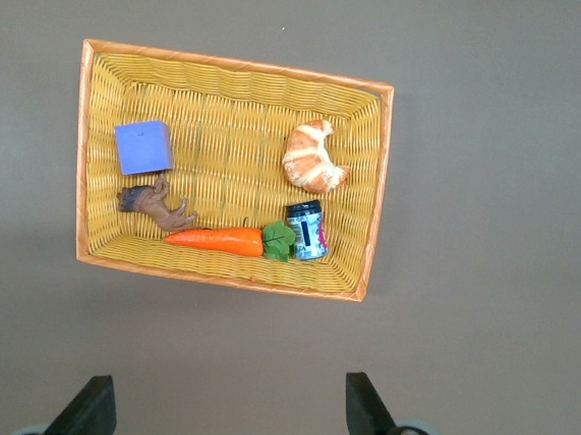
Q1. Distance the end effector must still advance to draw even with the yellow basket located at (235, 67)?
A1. About 34.0 centimeters

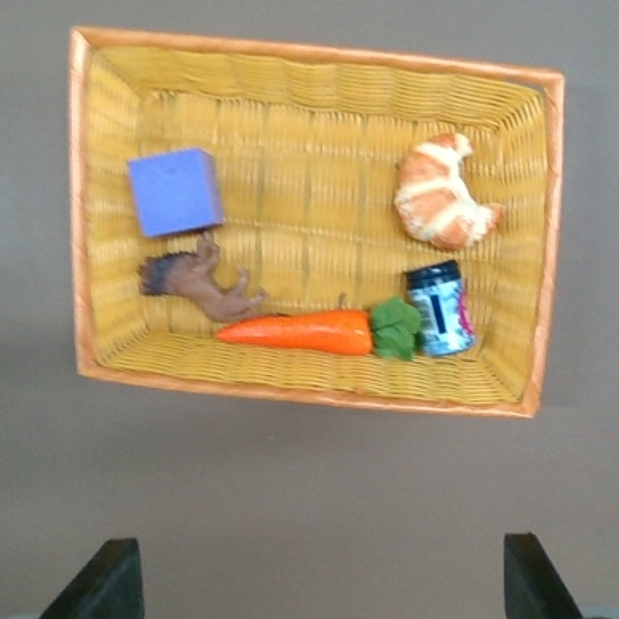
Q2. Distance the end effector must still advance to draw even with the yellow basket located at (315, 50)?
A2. About 33.6 centimeters

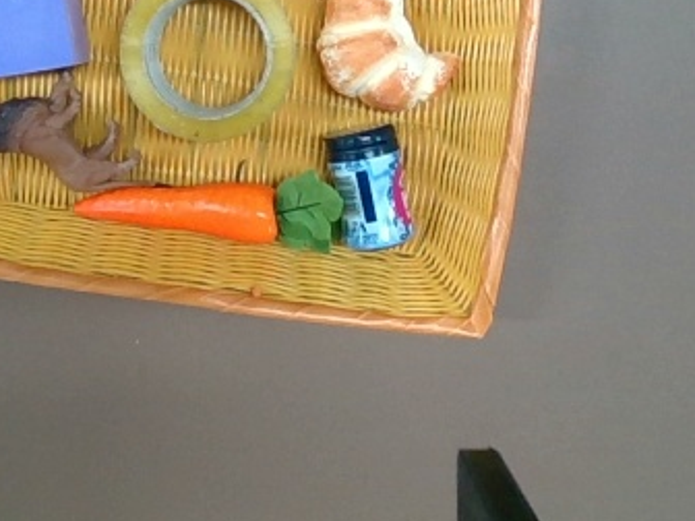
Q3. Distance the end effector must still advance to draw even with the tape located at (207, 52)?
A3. About 39.4 centimeters

